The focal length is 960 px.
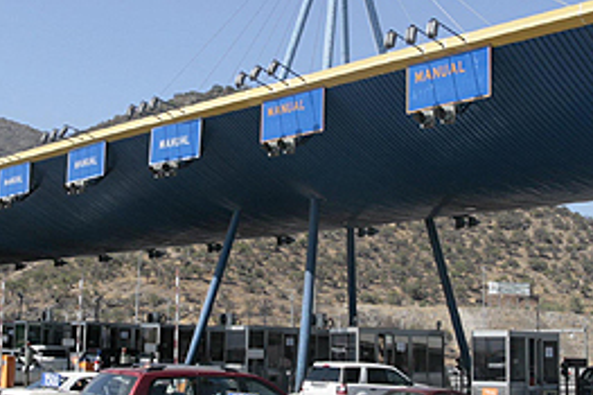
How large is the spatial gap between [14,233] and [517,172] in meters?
27.2

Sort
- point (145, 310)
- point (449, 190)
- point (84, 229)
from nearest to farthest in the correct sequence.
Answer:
point (449, 190), point (84, 229), point (145, 310)

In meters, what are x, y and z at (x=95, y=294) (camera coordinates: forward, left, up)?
(78.33, 16.39, -7.92)

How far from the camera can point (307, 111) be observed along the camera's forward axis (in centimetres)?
2485

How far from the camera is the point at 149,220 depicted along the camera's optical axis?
132 ft

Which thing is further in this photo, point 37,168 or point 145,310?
point 145,310

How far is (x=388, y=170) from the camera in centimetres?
2906

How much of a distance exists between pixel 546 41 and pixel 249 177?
1364cm

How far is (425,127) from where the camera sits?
22929 millimetres

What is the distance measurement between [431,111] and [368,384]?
23.5 ft

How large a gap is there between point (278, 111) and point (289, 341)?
11753mm

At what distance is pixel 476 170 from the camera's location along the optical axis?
2831 centimetres

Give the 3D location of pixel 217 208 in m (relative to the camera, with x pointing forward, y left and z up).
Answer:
(36.71, 3.00, -0.44)

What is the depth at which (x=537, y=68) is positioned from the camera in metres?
21.2

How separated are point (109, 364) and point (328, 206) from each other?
10162 millimetres

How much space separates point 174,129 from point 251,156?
2639 mm

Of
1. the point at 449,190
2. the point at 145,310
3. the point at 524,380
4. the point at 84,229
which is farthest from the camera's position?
the point at 145,310

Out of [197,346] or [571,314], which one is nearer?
[197,346]

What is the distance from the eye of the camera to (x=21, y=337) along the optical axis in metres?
41.2

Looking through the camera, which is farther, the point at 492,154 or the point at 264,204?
the point at 264,204

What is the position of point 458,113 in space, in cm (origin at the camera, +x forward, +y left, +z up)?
(2221, -370, 189)

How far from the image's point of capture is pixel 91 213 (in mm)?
39785

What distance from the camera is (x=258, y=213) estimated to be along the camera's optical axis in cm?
3709
